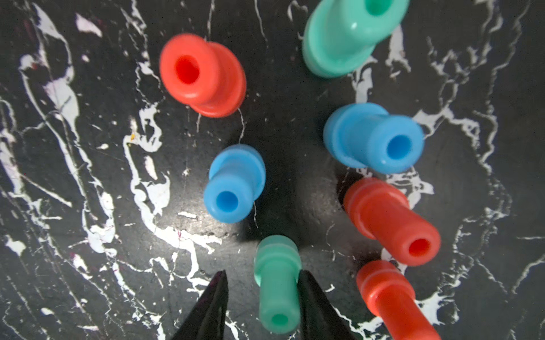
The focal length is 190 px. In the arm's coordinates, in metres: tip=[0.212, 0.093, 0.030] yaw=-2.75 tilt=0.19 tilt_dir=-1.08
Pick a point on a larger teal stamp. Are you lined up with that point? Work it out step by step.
Larger teal stamp: at (348, 35)
Spot straight below the gripper: (265, 279)
Gap right in the image ≈ 0.023 m
Gap up in the image ≈ 0.095 m
Image right, in the arm's axes = (cos(yaw), sin(yaw)) = (cos(-2.75), sin(-2.75)) = (-0.924, -0.382)
Image up, in the arm's axes = (-sin(yaw), cos(yaw)) = (0.382, -0.924)
Move = gap right * image right + gap up * image up = 0.023 * (-0.924, -0.382) + 0.095 * (0.382, -0.924) = (0.015, -0.097) m
Target = tip + move = (0.212, 0.093) + (0.015, -0.097) = (0.227, -0.004) m
Length of the move = sqrt(0.015^2 + (-0.097)^2) = 0.098 m
Lined up (within 0.02 m)? 0.098 >= 0.02, so no
